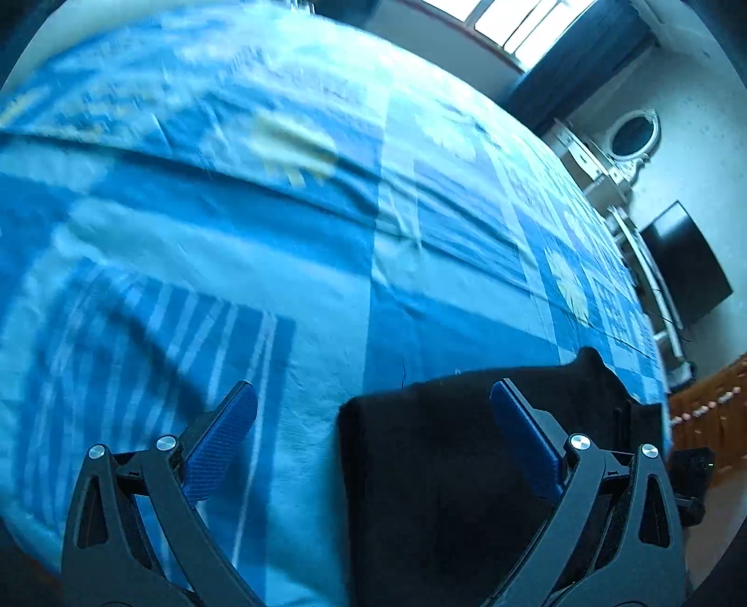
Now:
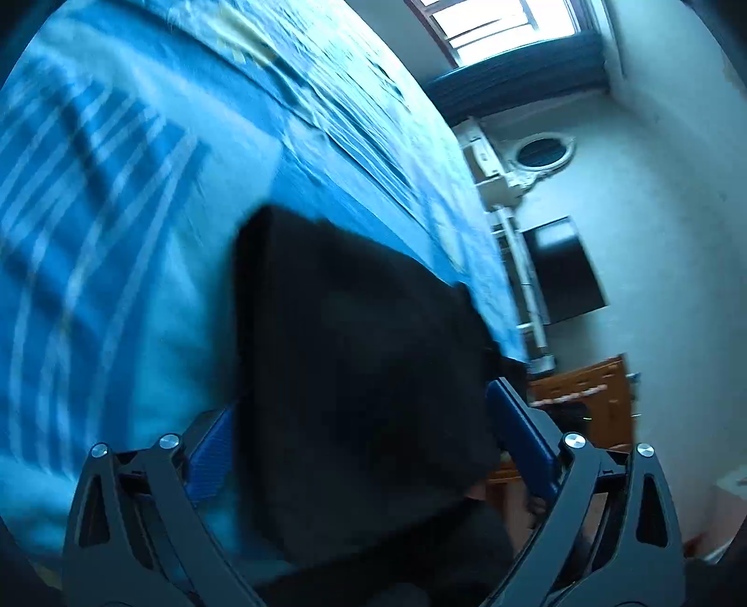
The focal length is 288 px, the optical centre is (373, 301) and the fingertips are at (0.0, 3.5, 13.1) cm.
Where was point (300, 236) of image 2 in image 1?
[394, 413]
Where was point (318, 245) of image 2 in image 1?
[416, 411]
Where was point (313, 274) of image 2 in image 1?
[415, 444]
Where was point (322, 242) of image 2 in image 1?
[420, 405]
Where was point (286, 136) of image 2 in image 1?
[375, 266]
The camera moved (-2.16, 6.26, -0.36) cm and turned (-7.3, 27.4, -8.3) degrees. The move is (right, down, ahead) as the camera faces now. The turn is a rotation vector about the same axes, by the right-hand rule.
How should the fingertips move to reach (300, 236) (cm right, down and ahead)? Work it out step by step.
In image 1: (394, 413)
Lens distortion: small
Corrected for the turn = (394, 413) rotated by (7.3, -27.4, 8.3) degrees = (236, 372)
Parallax in y = 372 − 236 = 136 px
Pixels from centre = 372 − 301 = 71 px
Depth = (focal length × move down − pixels from centre × move ahead) ÷ parallax = (288 × 6.26 − 71 × (-0.36)) ÷ 136 = (1802.88 − (-25.56)) ÷ 136 = 1828.44 ÷ 136 = 13.4 cm
Right of the camera ≈ -3.5 cm
Down from the camera ≈ -3.2 cm
From the fingertips = (right, down, depth) − fingertips = (-3.5, -3.2, 13.4) − (0.0, 3.5, 13.1) = (-3.5, -6.7, 0.3) cm
If I closed now, would that point be between the fingertips? no
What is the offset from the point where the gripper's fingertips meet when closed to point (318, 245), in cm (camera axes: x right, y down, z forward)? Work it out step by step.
In image 1: (416, 411)
Lens distortion: small
Corrected for the turn = (416, 411) rotated by (7.3, -27.4, 8.3) degrees = (261, 370)
Parallax in y = 370 − 245 = 125 px
Pixels from centre = 370 − 301 = 69 px
Depth = (focal length × move down − pixels from centre × move ahead) ÷ parallax = (288 × 6.26 − 69 × (-0.36)) ÷ 125 = (1802.88 − (-24.84)) ÷ 125 = 1827.72 ÷ 125 = 14.6 cm
Right of the camera = (x − centre x) × depth ÷ focal length = (318 − 373) × 14.6 ÷ 288 = -2.8 cm
Down from the camera = (y − centre y) × depth ÷ focal length = (245 − 301) × 14.6 ÷ 288 = -2.8 cm
From the fingertips = (right, down, depth) − fingertips = (-2.8, -2.8, 14.6) − (0.0, 3.5, 13.1) = (-2.8, -6.3, 1.5) cm
If I closed now, would that point be between the fingertips? no
